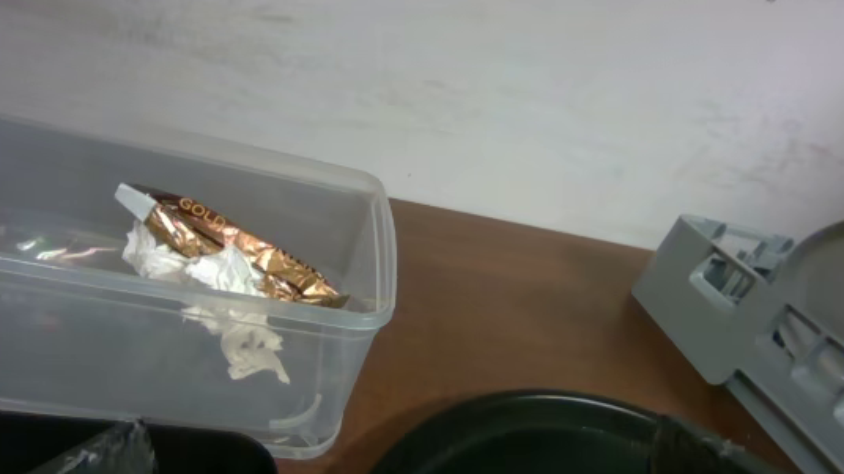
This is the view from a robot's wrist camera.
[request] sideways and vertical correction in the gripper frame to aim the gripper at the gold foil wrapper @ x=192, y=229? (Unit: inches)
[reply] 5.8 inches left and 2.4 inches down.
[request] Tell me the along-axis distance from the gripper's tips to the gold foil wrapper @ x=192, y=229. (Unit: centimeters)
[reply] About 25.5 centimeters.
